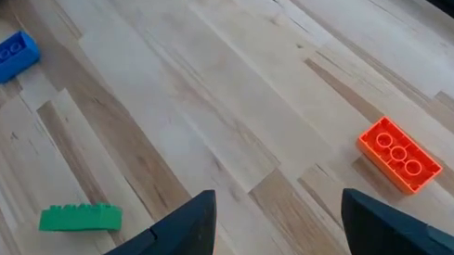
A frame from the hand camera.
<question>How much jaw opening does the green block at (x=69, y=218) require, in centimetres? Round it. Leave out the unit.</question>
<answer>2</answer>
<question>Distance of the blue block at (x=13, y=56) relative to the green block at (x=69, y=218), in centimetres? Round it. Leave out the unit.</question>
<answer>23</answer>
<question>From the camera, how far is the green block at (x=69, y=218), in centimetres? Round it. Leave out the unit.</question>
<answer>28</answer>
